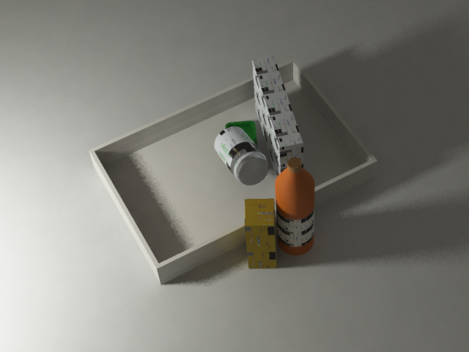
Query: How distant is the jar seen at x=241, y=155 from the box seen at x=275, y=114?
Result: About 0.4 feet
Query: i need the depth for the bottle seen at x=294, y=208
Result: About 6.8 feet
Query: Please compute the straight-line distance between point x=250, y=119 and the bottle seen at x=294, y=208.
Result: About 1.6 feet
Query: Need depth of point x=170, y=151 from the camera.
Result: About 8.0 feet
